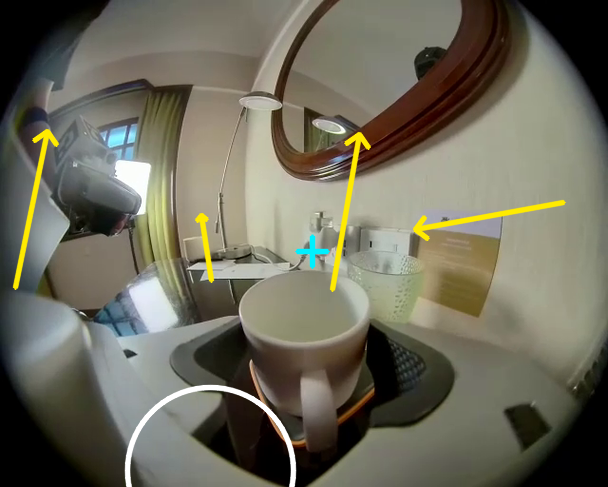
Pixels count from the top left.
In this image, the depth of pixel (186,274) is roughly 14.8 inches.
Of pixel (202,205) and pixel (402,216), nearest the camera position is pixel (402,216).
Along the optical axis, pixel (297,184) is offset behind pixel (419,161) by 10.9 inches.
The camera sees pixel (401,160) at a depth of 6.5 inches.
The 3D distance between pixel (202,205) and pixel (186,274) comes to 35.4 inches.
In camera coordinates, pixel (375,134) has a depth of 6.6 inches.
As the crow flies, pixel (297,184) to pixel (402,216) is 12.8 inches.
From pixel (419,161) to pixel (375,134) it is 2.9 inches.
